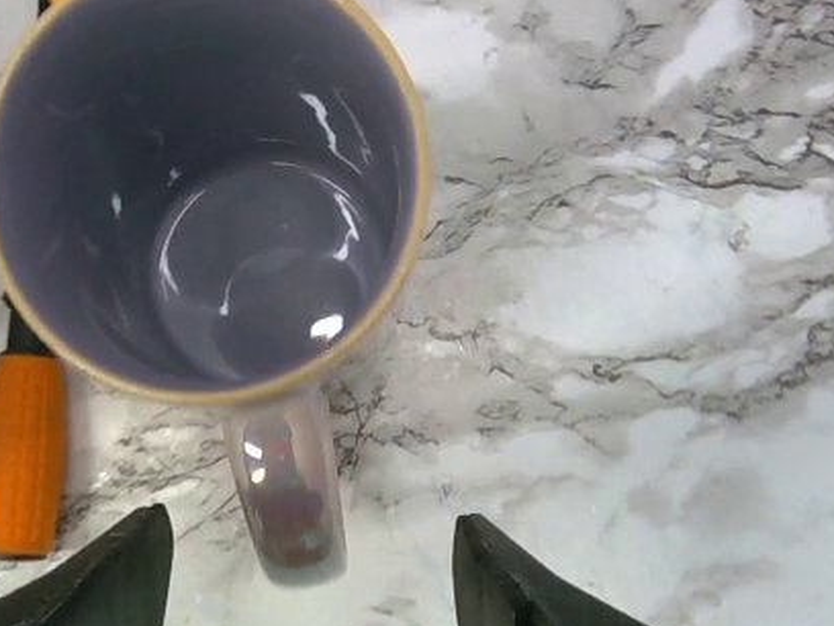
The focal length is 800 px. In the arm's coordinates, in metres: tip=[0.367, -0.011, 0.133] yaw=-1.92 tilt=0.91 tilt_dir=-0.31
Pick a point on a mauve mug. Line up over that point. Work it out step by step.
Mauve mug: at (203, 162)
Going straight down, the gripper lands at: (318, 525)
Offset right in the image ≈ -0.038 m
Offset up in the image ≈ 0.101 m
Image right, in the arm's axes = (cos(yaw), sin(yaw)) = (cos(-1.92), sin(-1.92)) = (-0.342, -0.940)
Image up, in the arm's axes = (-sin(yaw), cos(yaw)) = (0.940, -0.342)
Move = offset right * image right + offset up * image up = -0.038 * (-0.342, -0.940) + 0.101 * (0.940, -0.342) = (0.108, 0.001) m
New position = tip + move = (0.367, -0.011) + (0.108, 0.001) = (0.475, -0.010) m
Distance to move = sqrt(0.108^2 + 0.001^2) = 0.108 m
Lined up before the move (within 0.02 m)? 0.108 >= 0.02, so no
